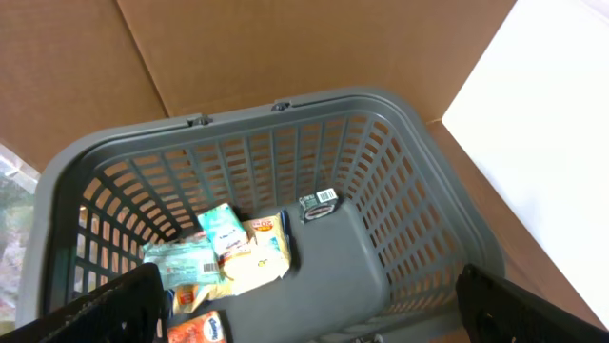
Would pushing the green packet seen at (185, 261) toward the gripper mean moving it leftward in the camera's view?
A: no
B: yes
A
Would the NumPy slice img[:, :img.shape[1] // 2] include the green packet seen at (185, 261)?
A: no
B: yes
B
Is the grey basket seen at (131, 181) closer to the image's left edge than to its right edge?
A: yes
B: no
A
